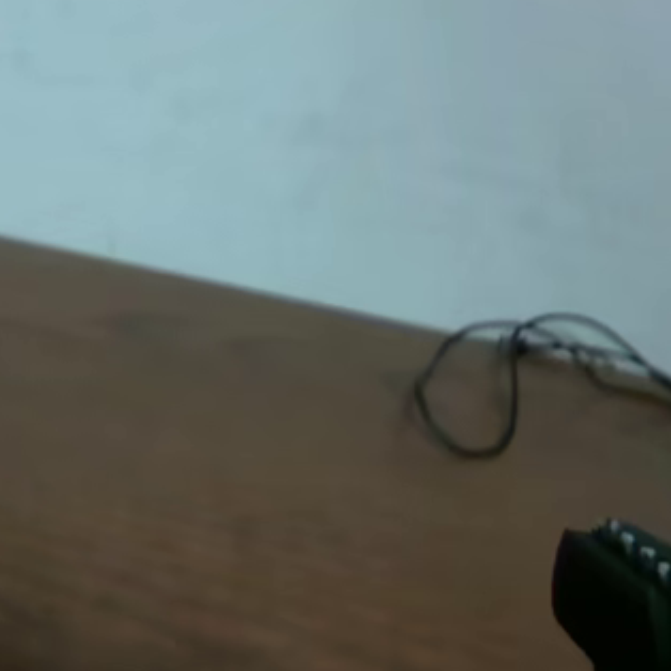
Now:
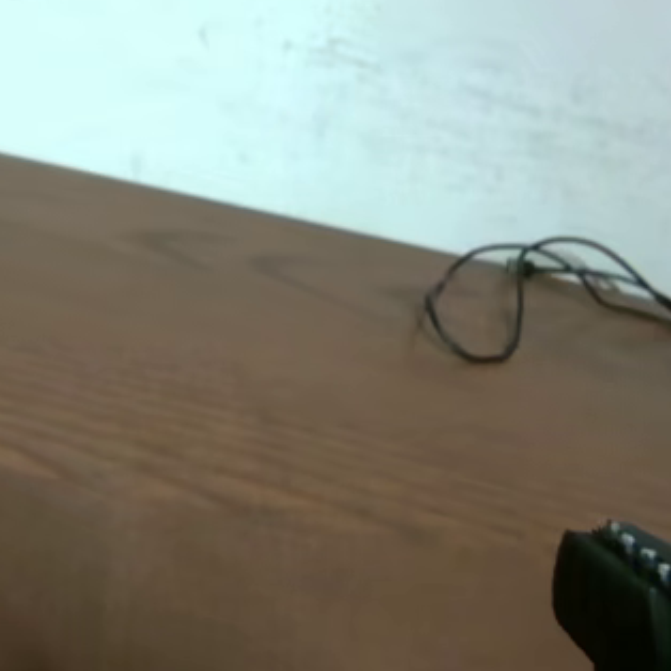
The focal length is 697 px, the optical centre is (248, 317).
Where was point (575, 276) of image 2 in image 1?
[568, 353]
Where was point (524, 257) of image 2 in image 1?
[517, 335]
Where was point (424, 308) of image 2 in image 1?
[412, 396]
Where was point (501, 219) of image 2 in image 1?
[491, 293]
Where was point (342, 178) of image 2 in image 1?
[326, 254]
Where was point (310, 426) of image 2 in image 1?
[291, 541]
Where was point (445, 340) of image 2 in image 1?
[435, 432]
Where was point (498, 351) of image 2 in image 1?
[493, 442]
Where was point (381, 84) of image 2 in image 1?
[365, 160]
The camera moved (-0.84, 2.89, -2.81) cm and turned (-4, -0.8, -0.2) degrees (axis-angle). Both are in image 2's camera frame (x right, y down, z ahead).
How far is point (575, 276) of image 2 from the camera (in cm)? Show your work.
Match in image 1: (568, 353)
Lens distortion: small
Corrected for the turn = (568, 353) rotated by (4, 0.8, 0.2) degrees = (579, 306)
Parallax in y = 306 - 276 = 30 px
Pixels from centre = 306 - 317 = -11 px
Depth = (focal length * move down - pixels from centre * move ahead) / parallax = (697 * 2.89 - (-11) * (-2.81)) / 30 = (2014.33 - 30.91) / 30 = 1983.42 / 30 = 66.1 cm
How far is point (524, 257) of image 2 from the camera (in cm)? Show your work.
Match in image 1: (517, 335)
Lens distortion: small
Corrected for the turn = (517, 335) rotated by (4, 0.8, 0.2) degrees = (528, 287)
Parallax in y = 287 - 257 = 30 px
Pixels from centre = 287 - 317 = -30 px
Depth = (focal length * move down - pixels from centre * move ahead) / parallax = (697 * 2.89 - (-30) * (-2.81)) / 30 = (2014.33 - 84.3) / 30 = 1930.03 / 30 = 64.3 cm
